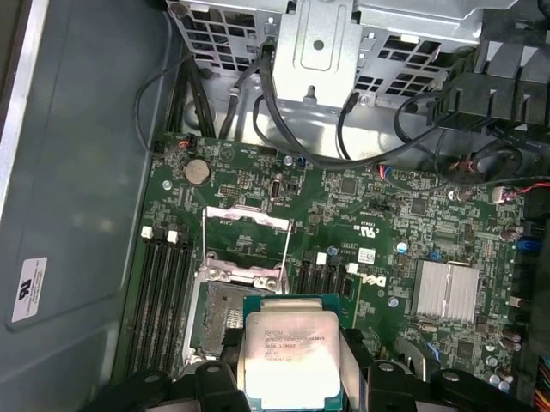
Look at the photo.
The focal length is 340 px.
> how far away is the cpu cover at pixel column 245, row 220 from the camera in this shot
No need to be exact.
28 centimetres.
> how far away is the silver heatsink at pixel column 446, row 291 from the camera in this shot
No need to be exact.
26 centimetres.
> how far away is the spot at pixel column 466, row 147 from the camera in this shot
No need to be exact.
28 centimetres.
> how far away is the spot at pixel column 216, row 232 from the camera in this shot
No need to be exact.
28 centimetres.
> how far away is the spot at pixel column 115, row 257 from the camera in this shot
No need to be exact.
25 centimetres.
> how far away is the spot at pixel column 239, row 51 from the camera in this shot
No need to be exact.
26 centimetres.
